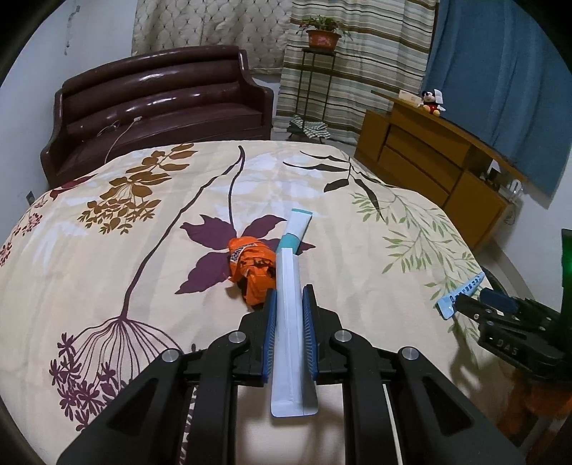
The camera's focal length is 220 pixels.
Tell me how much more distant point x=456, y=290 is than point x=288, y=329. Use metres. Just the number. 0.083
Tell me how much more distant point x=252, y=75 is than point x=285, y=193. Use metres. Just the number. 1.538
Tell me how much more distant point x=424, y=82 is than point x=285, y=233. Use metres. Just the number. 1.061
Are the camera and point x=136, y=206 separated by more than 0.09 metres? (Y/N) Y
What's the distance between point x=456, y=290 and point x=136, y=206? Use metres. Just the number. 0.390
